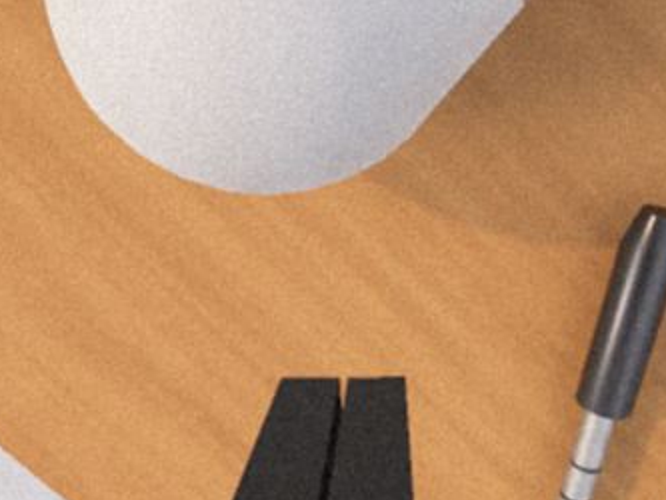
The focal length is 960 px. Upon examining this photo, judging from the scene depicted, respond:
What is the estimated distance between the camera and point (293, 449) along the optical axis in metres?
0.099

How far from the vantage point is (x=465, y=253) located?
0.174 metres

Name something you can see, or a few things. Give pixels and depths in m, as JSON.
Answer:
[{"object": "plug", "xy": [619, 353], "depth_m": 0.166}]

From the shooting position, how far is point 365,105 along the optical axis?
11.6 centimetres

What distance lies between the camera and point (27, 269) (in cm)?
18.6

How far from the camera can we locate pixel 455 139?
0.166 meters

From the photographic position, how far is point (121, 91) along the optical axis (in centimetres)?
11.7
